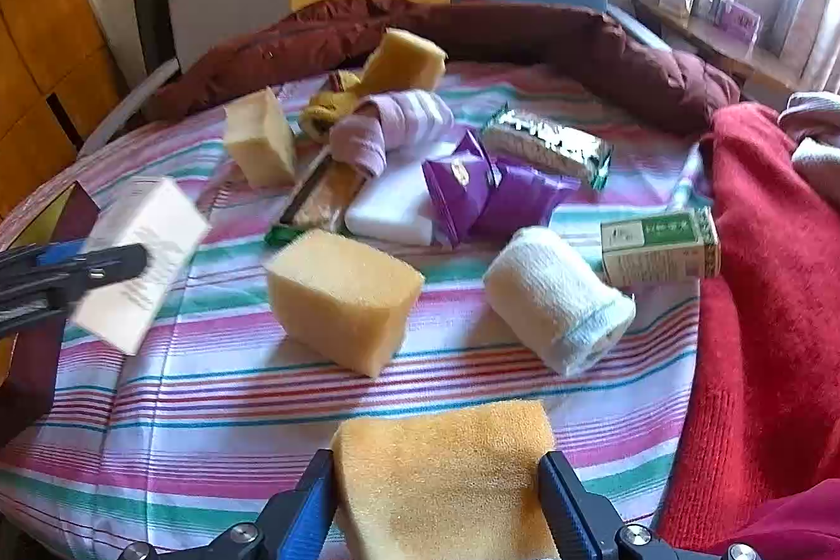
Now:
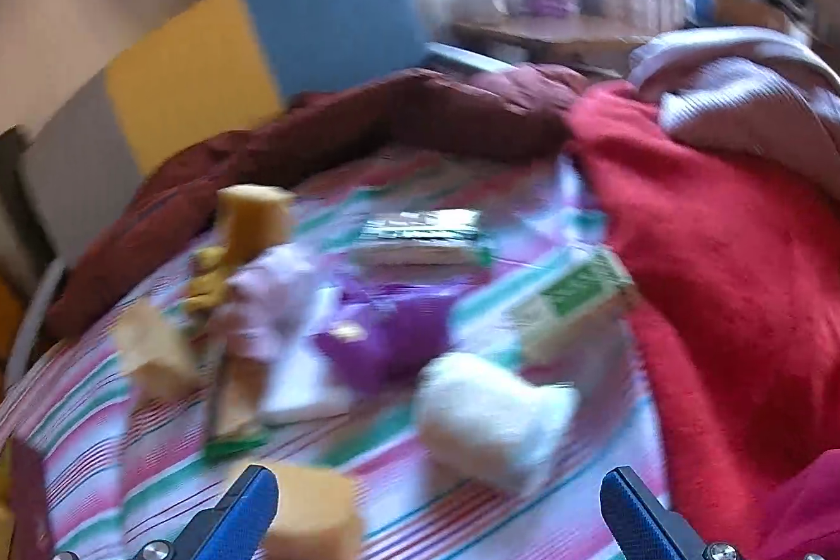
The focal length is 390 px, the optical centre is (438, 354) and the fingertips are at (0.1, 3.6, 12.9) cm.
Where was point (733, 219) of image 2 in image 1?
[821, 255]
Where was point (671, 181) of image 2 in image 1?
[781, 199]
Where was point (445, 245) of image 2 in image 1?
[568, 155]
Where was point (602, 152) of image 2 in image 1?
[732, 150]
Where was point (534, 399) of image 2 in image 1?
[601, 291]
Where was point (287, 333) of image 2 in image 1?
[394, 164]
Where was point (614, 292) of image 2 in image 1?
[700, 246]
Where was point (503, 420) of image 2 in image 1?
[568, 291]
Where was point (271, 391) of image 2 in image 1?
[359, 201]
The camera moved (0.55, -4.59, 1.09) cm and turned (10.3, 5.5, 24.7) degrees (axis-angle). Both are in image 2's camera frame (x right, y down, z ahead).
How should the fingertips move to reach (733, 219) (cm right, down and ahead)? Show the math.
Same point in image 1: (821, 255)
Lens distortion: too large to triangulate
Depth by eye ≈ 18.4 cm
Right of the camera ≈ 18.8 cm
Down from the camera ≈ -8.7 cm
Offset = (right, down, depth) - fingertips = (18.8, -8.7, 18.4) - (0.1, 3.6, 12.9) = (18.7, -12.3, 5.5) cm
Between the fingers? no
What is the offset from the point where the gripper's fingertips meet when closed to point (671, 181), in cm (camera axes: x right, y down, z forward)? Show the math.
Same point in image 1: (781, 199)
Lens distortion: too large to triangulate
Depth by eye ≈ 22.0 cm
Right of the camera ≈ 16.5 cm
Down from the camera ≈ -12.3 cm
Offset = (right, down, depth) - fingertips = (16.5, -12.3, 22.0) - (0.1, 3.6, 12.9) = (16.4, -15.9, 9.1) cm
Between the fingers? no
